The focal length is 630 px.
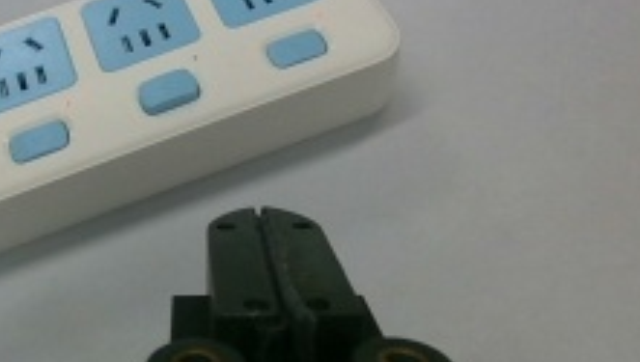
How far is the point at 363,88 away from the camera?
20.6cm

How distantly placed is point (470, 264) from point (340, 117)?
6.2cm

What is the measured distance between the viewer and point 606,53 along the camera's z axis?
244mm

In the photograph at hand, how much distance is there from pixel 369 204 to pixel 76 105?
97 mm

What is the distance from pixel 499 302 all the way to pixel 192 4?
13.4 cm

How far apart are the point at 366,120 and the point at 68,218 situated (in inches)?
4.15

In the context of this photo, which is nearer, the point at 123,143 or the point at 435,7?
the point at 123,143

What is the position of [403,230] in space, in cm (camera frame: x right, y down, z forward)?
(2.5, 1.6, 20.3)

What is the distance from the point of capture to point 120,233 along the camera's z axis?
7.75 inches

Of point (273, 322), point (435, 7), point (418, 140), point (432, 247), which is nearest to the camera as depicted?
point (273, 322)

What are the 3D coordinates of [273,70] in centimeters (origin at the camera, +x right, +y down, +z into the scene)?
(-1.5, -3.4, 19.5)

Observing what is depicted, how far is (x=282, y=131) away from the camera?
0.20 metres

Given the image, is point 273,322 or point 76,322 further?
point 76,322

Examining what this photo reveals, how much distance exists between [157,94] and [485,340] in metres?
0.12

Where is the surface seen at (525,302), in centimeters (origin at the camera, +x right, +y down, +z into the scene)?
(5.8, 3.6, 19.3)

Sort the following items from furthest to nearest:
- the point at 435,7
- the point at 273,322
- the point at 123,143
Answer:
the point at 435,7, the point at 123,143, the point at 273,322

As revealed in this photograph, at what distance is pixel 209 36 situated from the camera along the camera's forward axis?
20.1 centimetres

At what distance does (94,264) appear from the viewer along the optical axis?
19.0 centimetres

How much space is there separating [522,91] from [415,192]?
0.186ft

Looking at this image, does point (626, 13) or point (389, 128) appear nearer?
point (389, 128)

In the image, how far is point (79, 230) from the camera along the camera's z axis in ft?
0.65

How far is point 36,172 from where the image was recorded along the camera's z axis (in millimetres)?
173

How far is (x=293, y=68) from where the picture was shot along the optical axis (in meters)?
0.20
